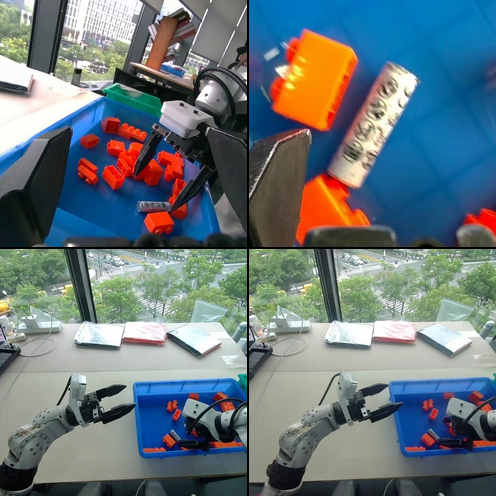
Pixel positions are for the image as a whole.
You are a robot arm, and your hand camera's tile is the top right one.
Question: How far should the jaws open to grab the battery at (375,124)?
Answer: Around 0.015 m, I'd say.

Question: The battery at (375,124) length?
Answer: Looks like 0.052 m.

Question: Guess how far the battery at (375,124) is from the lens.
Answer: Around 0.130 m.

